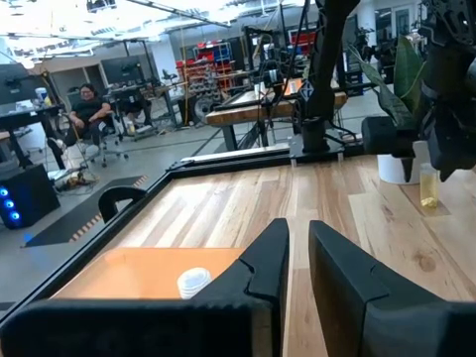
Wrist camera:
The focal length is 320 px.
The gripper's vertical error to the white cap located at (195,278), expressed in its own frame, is 0.142 meters down.
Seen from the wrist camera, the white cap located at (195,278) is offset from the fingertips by 0.086 meters to the left.
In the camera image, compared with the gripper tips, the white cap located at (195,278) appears lower.
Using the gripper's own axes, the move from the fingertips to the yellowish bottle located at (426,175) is 0.212 meters to the right, 0.094 meters down and 0.342 meters forward.
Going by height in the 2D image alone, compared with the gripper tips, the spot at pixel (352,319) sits lower.
